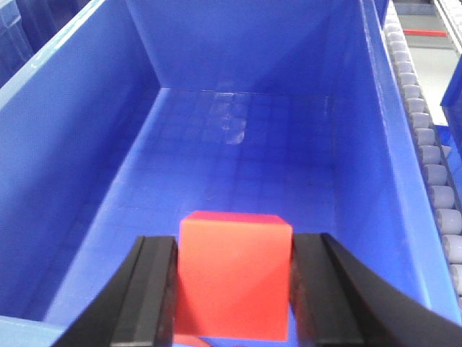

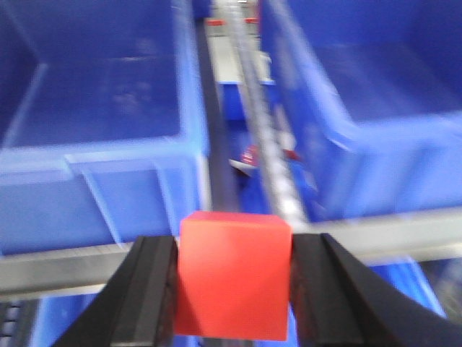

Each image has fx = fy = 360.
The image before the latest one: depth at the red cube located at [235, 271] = 4.2 inches
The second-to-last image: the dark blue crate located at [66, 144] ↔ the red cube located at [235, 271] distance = 14.1 inches
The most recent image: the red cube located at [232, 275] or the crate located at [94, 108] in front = the red cube
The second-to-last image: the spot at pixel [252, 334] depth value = 4.4 inches
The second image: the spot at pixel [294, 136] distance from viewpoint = 21.8 inches
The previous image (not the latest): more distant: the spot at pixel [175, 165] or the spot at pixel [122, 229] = the spot at pixel [175, 165]
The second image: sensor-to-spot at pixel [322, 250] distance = 4.1 inches
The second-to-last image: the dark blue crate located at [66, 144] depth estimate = 16.0 inches
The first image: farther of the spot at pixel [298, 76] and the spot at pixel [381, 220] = the spot at pixel [298, 76]
